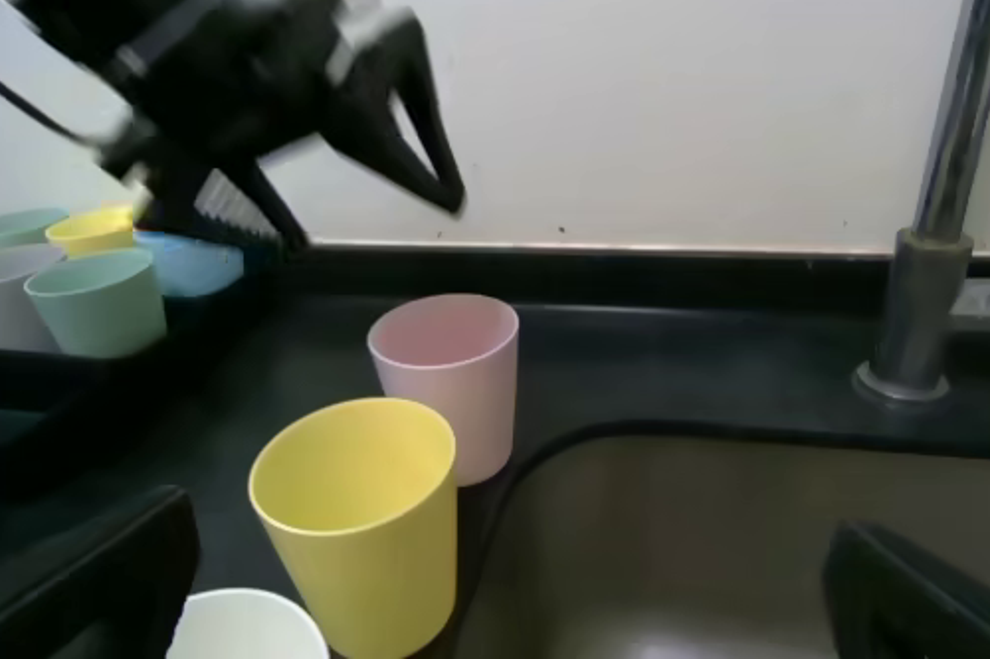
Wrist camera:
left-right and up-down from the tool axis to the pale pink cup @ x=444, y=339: 4 centimetres to the left and 11 centimetres down.
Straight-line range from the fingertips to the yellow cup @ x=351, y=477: 19 centimetres.
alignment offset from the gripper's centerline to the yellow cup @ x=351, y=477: 7 centimetres to the left and 12 centimetres down.
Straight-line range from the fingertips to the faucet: 34 centimetres.
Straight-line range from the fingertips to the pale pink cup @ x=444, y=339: 26 centimetres.
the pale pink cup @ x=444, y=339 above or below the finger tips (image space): Above.
